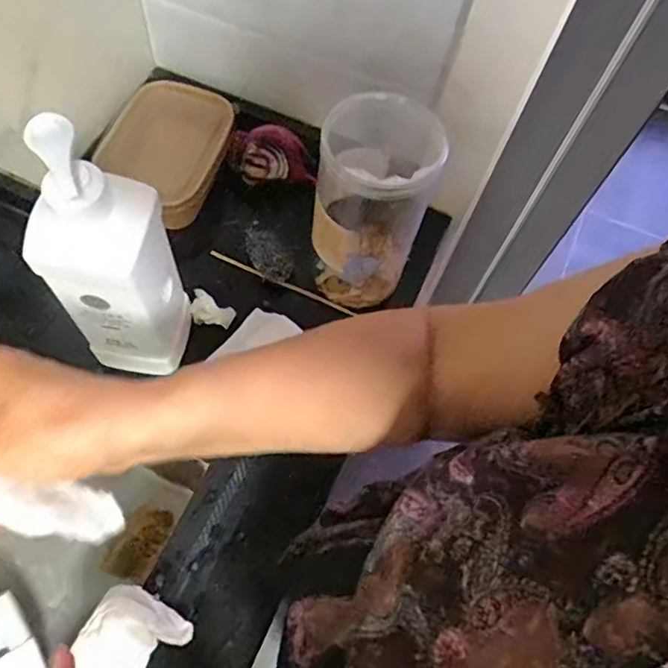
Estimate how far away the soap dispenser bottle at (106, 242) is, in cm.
46.1
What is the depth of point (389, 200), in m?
0.504
